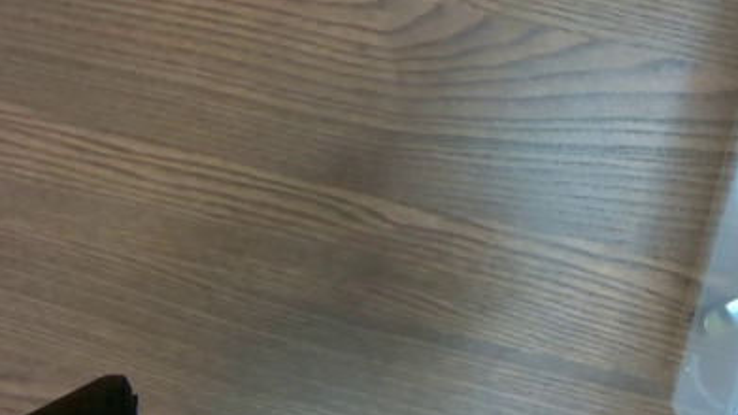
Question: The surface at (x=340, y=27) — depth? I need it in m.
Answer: about 0.372m

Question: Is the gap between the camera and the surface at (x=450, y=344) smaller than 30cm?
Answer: no

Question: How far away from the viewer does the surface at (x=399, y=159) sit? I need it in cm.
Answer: about 37.1cm

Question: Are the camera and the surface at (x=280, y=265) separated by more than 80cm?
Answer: no

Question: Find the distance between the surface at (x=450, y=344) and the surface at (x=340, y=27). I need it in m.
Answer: about 0.204m

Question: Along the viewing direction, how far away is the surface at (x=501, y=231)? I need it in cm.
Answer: about 36.5cm

